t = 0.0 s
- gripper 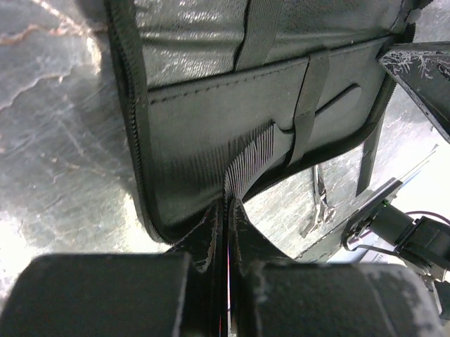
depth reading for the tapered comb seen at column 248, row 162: 156 mm
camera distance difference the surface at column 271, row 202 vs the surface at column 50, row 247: 116 mm
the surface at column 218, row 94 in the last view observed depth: 118 mm
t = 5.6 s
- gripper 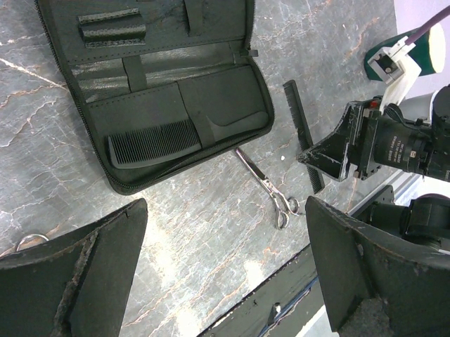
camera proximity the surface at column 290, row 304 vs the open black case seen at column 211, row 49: the open black case seen at column 211, row 49
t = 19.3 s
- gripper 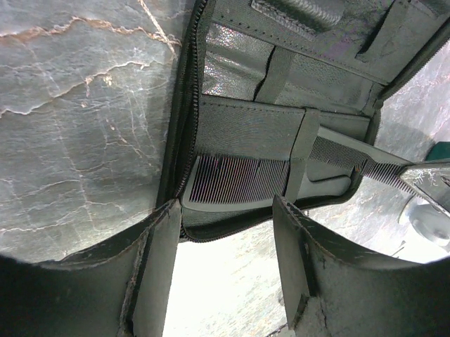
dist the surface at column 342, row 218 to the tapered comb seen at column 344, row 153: 129 mm
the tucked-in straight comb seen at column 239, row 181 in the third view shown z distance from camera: 171 mm
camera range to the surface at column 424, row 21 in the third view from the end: 230 mm
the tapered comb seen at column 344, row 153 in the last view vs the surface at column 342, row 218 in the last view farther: the surface at column 342, row 218 in the last view
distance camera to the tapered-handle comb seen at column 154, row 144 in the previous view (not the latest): 271 mm
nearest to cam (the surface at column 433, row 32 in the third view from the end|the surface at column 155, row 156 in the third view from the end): the surface at column 155, row 156 in the third view from the end
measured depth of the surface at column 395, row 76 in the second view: 304 mm
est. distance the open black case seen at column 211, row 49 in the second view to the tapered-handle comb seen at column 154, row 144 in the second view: 127 mm
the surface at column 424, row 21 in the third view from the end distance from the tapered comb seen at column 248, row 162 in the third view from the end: 210 mm
